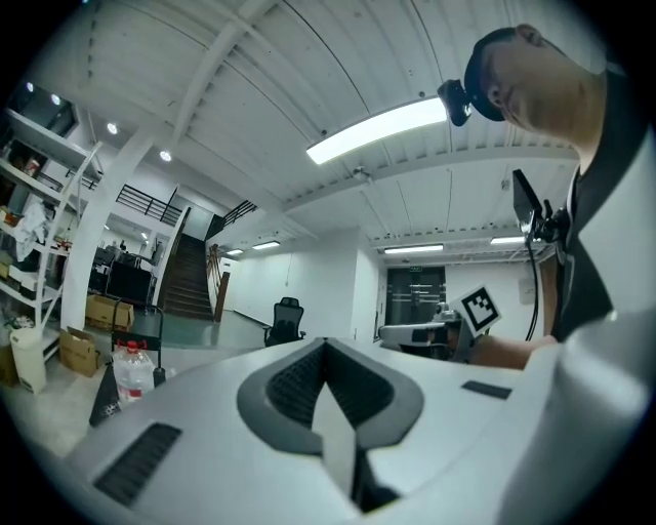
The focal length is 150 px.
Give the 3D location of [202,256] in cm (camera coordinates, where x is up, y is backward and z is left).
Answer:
(20.8, -527.3, 493.7)

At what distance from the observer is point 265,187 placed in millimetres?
2384

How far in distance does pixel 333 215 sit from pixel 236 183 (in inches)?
72.61

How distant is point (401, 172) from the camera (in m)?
1.570

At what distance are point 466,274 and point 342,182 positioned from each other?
4.611 metres

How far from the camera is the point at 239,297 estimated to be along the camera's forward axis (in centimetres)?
534.6

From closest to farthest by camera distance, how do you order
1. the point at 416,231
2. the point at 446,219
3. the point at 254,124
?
the point at 254,124
the point at 446,219
the point at 416,231

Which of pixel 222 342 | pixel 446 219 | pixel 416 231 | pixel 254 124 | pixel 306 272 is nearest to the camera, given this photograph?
pixel 254 124

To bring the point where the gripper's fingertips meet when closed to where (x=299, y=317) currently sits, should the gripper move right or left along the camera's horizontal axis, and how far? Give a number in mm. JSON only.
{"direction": "left", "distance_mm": 451}

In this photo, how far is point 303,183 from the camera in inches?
87.95

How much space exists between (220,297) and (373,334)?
158.75 inches

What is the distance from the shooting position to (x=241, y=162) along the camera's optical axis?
1.871 m

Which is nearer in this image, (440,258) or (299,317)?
(299,317)

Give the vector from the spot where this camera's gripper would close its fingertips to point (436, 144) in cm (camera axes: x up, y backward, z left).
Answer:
(135.5, -113.1, -121.0)

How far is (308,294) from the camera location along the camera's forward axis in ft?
11.500

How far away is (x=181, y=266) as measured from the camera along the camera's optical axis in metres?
3.975

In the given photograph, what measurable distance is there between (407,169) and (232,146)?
224.1 centimetres

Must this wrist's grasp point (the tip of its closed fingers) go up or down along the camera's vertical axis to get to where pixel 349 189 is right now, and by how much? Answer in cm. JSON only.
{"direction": "up", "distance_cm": 104.2}

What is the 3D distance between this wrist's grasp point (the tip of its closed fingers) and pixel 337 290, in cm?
304.9

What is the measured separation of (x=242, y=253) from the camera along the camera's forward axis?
6156 millimetres

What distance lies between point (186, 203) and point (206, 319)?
703.9cm

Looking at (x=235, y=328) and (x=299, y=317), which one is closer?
(x=299, y=317)

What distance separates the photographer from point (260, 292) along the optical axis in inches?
182.39

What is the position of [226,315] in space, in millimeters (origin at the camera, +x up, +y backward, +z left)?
(-1728, -4372, 3214)

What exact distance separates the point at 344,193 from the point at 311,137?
0.854 meters

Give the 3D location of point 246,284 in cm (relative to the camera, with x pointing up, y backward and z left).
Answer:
(-82.8, -529.8, 289.3)

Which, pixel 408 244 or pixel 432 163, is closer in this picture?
pixel 432 163
